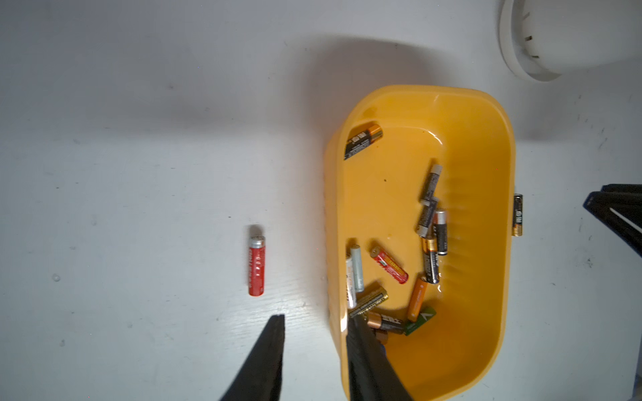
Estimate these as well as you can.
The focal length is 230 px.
[request] Is the target, the red battery at pixel (257, 266), left or right of where the fingers are?
[reply] left
[request] From the wrist camera, does the yellow storage box at pixel (388, 195) show up left or right of the gripper?
[reply] right
[request] Still short of the yellow storage box at pixel (388, 195) after the jaws advance 32 cm straight ahead?
[reply] no
[request] fingertips to the red battery at pixel (257, 266), forward component along the gripper's axis only (centimetres)?
[reply] 8.3 cm
